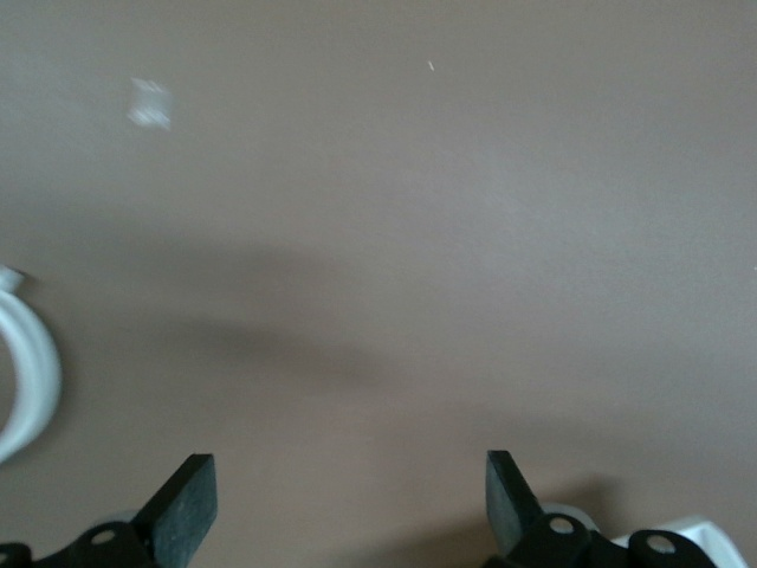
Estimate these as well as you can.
How far left or right of the fingertips is the white C-shaped clip @ (27, 337)?
Left: 26.2 centimetres
How much does the wrist need to advance for the fingertips to be even with the white C-shaped clip @ (27, 337)?
18.6 centimetres
